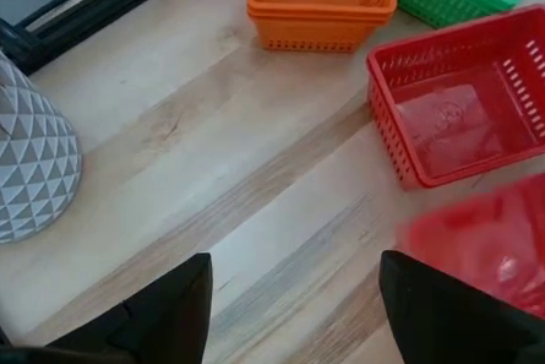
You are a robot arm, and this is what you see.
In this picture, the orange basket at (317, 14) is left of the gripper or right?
Right.

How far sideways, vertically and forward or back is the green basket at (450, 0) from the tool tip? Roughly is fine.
Right by 0.15 meters; up by 0.10 meters; forward by 0.27 meters.

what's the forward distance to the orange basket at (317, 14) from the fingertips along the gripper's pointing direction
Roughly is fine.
0.23 meters.

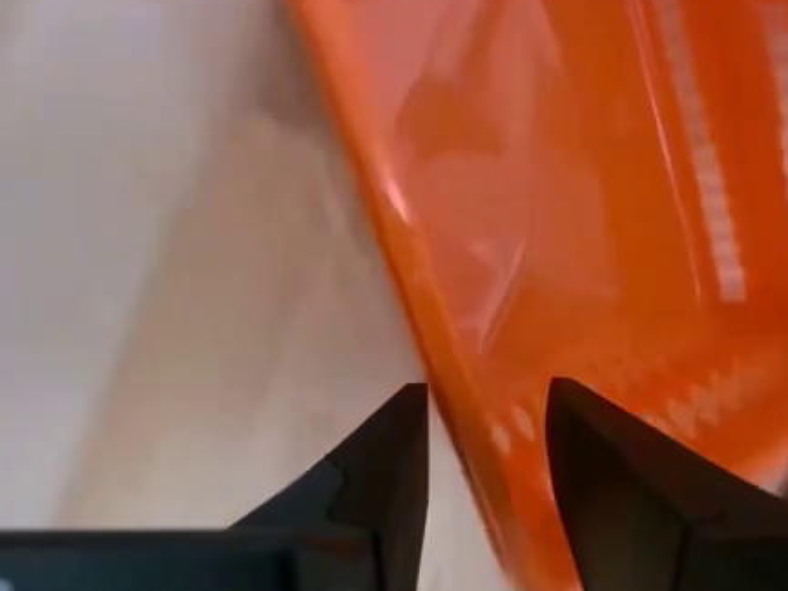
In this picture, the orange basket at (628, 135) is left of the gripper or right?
Right.

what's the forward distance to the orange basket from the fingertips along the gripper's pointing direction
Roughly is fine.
0.09 meters.

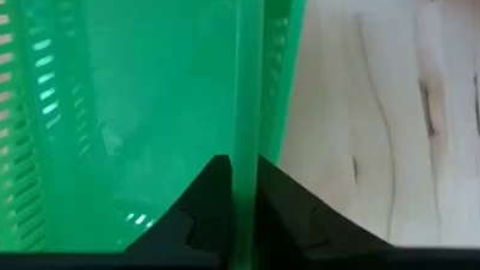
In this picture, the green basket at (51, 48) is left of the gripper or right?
Left.

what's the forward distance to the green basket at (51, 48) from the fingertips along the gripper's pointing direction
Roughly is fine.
0.08 meters.

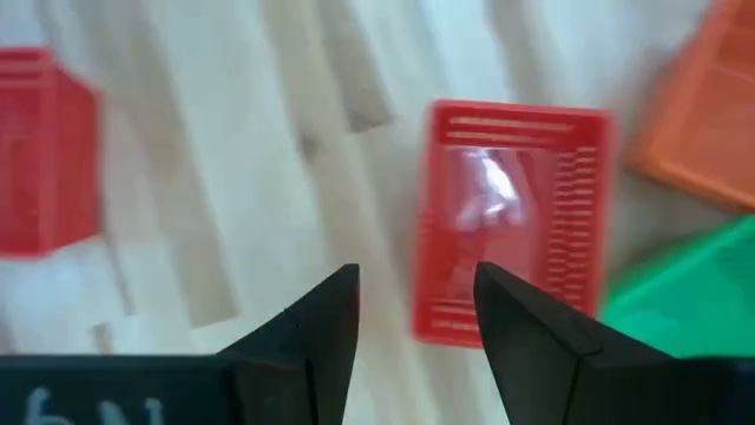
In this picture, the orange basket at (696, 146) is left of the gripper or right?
Right.

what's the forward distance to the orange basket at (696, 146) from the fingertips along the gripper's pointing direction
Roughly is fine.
0.19 meters.

